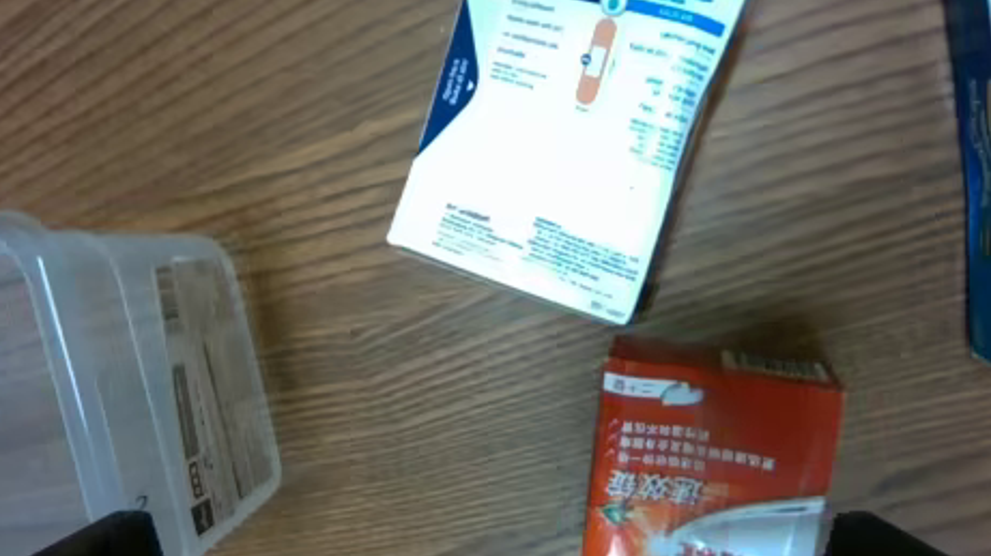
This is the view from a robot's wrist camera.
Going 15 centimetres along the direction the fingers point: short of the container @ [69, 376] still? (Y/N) N
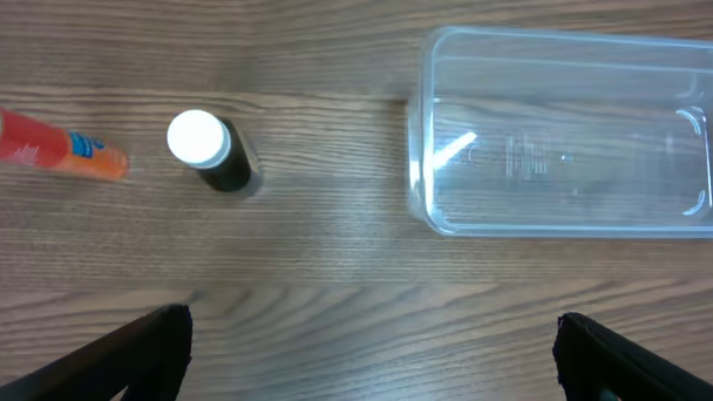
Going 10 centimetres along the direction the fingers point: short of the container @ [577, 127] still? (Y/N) Y
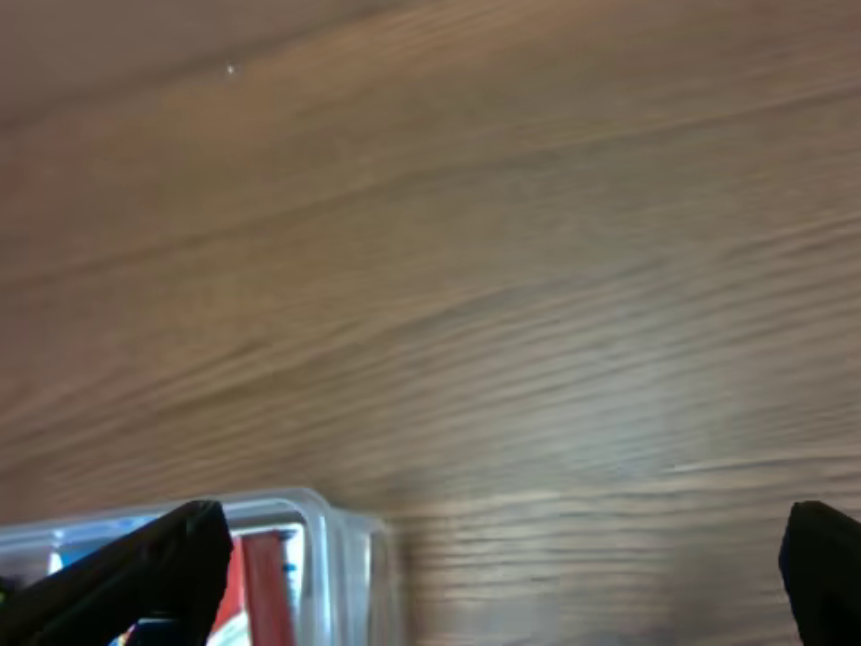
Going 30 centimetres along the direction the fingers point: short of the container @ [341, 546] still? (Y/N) N
